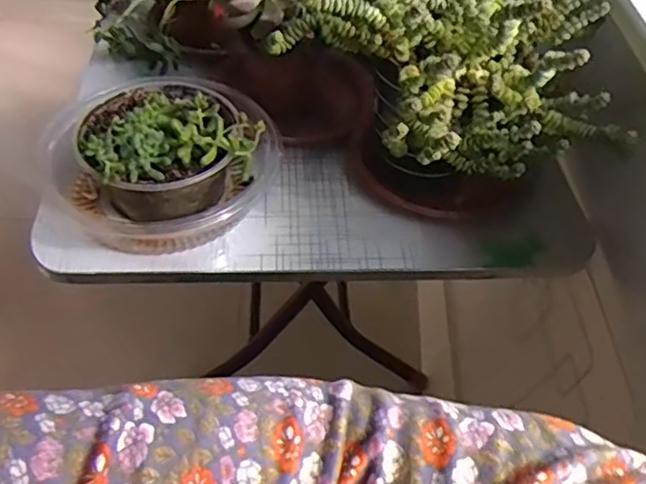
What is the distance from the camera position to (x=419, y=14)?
0.538 metres

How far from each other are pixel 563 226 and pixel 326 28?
32.8 centimetres

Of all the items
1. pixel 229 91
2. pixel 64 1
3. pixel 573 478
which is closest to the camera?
pixel 573 478

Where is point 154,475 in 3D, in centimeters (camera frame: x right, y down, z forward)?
(-5.8, 8.0, 21.4)

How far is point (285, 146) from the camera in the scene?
2.417 feet

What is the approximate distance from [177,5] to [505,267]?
1.714ft

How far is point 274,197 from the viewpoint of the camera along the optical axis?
2.310 feet

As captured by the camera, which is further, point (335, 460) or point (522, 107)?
point (522, 107)

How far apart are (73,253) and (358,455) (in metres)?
0.476

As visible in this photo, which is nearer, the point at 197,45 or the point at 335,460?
the point at 335,460

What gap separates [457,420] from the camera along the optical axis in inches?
10.21

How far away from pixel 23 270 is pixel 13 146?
36.0 cm

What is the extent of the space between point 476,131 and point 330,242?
0.623 ft

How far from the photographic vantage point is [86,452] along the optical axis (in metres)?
0.208

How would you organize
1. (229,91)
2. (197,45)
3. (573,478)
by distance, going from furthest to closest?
(197,45)
(229,91)
(573,478)

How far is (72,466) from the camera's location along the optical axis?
20.2cm

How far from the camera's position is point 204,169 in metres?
0.615

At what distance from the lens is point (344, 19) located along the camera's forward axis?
57.5 centimetres

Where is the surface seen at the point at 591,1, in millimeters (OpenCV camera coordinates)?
(241, -216, 567)

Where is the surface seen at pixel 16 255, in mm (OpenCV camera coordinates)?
(-666, 30, 1356)

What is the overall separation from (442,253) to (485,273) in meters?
0.049

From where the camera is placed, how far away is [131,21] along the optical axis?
0.827m

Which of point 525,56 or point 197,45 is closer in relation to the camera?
point 525,56
